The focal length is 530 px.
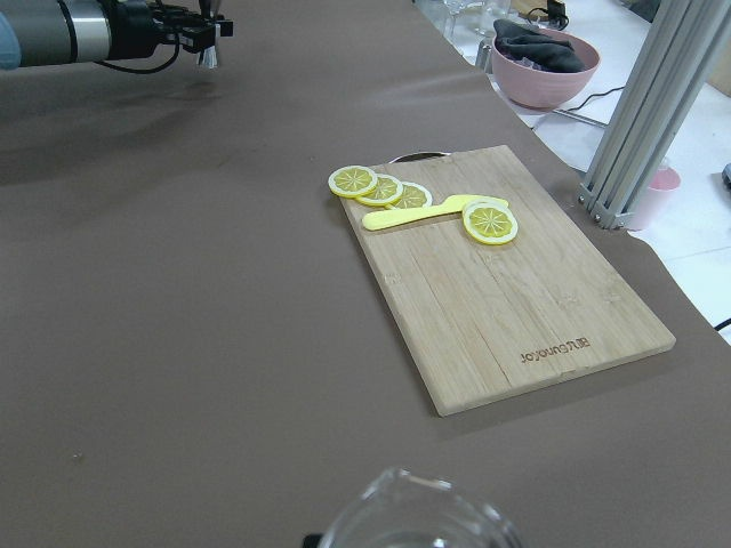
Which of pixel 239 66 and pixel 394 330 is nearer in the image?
pixel 394 330

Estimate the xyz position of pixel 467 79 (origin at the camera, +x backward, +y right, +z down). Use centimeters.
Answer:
(-85.0, 16.2, -31.1)

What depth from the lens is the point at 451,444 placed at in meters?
0.42

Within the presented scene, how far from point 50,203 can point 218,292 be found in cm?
24.3

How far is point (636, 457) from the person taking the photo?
42.4cm

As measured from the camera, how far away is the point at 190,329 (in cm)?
48.5

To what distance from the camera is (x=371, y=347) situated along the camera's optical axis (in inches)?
19.00

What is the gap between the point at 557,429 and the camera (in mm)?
436

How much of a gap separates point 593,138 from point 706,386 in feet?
1.74

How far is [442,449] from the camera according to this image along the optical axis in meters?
0.42

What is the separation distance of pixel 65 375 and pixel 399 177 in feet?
1.32

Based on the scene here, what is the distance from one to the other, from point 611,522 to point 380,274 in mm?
282

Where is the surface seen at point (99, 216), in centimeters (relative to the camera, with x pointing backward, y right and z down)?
(-58.2, -29.4, -6.2)

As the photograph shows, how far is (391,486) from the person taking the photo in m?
0.39

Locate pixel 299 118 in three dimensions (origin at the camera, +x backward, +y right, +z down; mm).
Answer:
(-745, -95, -218)

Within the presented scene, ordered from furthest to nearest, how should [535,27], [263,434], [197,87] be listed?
[535,27]
[197,87]
[263,434]

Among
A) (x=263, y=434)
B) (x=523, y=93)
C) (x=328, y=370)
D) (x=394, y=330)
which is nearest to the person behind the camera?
(x=263, y=434)

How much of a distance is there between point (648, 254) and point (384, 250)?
0.29 meters

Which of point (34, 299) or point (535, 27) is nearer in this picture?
point (34, 299)

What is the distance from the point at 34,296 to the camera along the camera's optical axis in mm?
501

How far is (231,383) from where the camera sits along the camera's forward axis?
0.45 metres

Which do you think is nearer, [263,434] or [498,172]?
[263,434]

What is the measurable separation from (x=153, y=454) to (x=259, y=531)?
10.3 cm
